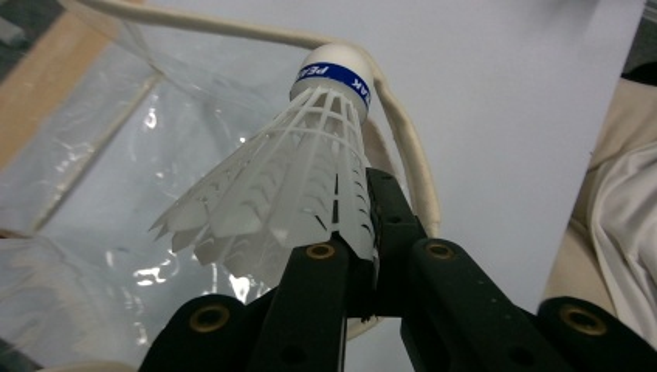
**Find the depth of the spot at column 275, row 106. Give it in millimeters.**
342 mm.

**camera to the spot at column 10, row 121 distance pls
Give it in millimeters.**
347 mm.

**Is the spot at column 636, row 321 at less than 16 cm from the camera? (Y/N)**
N.

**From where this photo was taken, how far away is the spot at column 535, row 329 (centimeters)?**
5.2 cm.

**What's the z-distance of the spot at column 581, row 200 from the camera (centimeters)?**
39.4 cm.

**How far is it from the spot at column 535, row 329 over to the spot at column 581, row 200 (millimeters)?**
434 mm.

